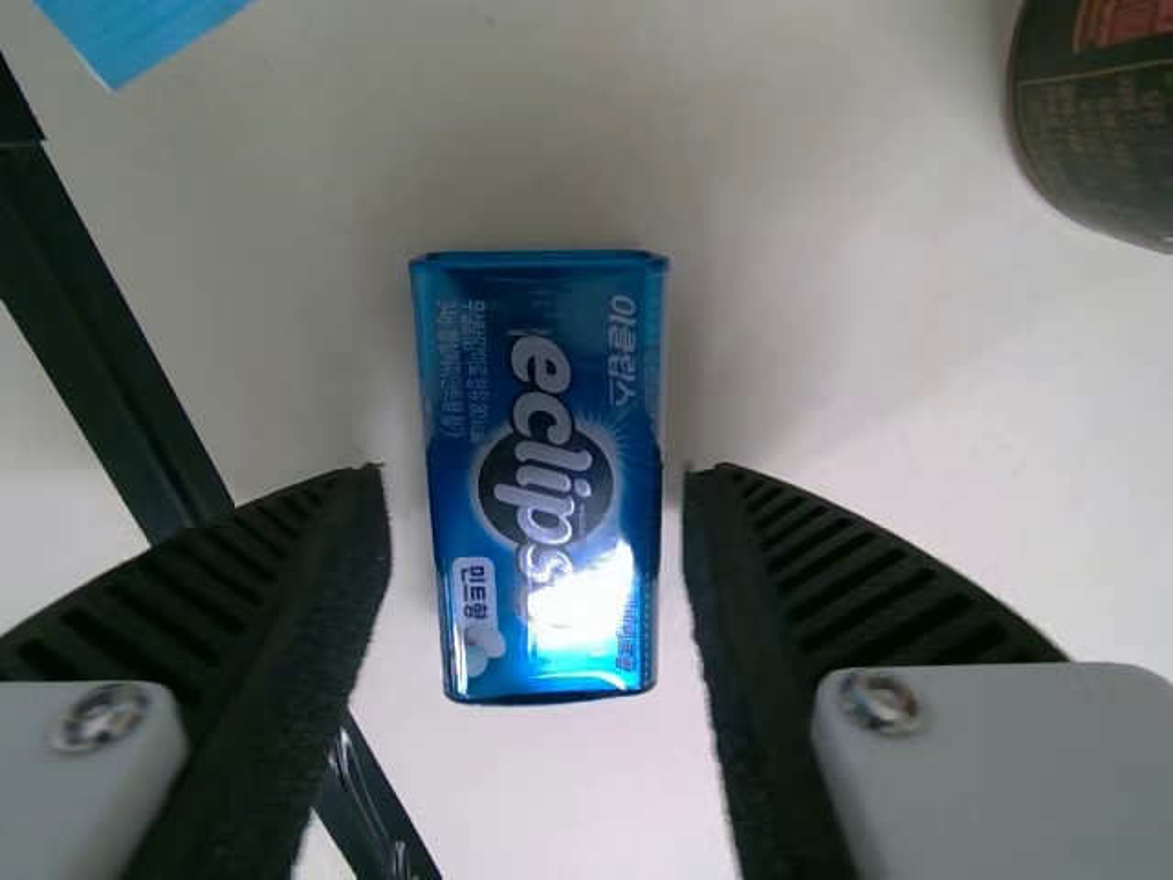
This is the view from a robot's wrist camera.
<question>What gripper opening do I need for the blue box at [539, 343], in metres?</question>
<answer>0.037 metres</answer>
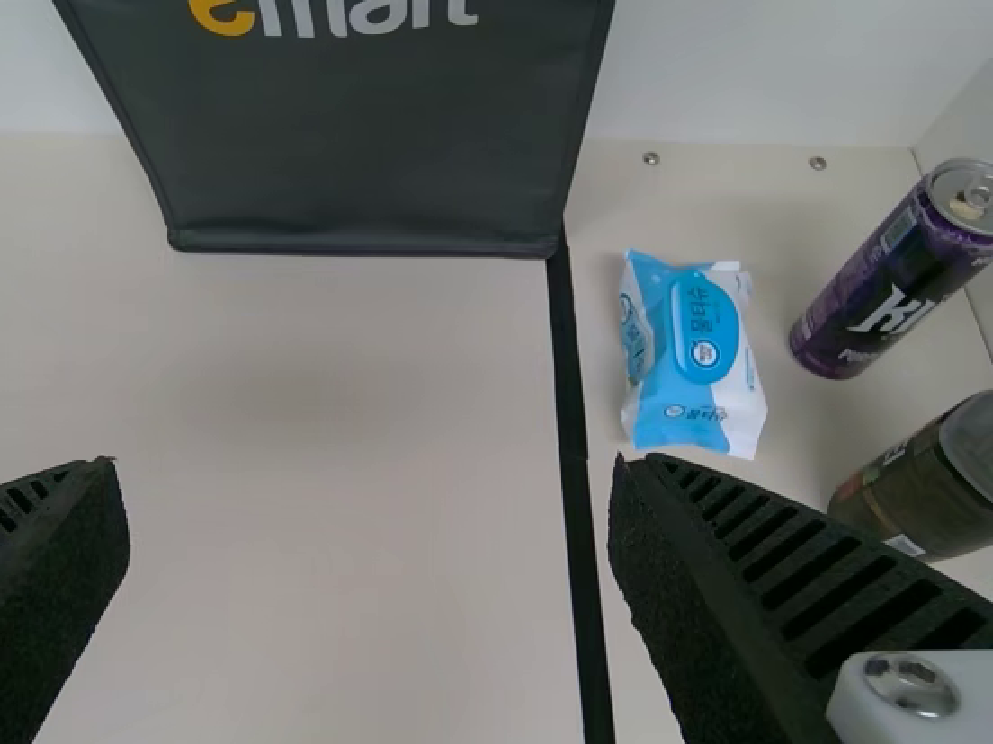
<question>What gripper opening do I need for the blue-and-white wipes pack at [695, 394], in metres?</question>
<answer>0.079 metres</answer>
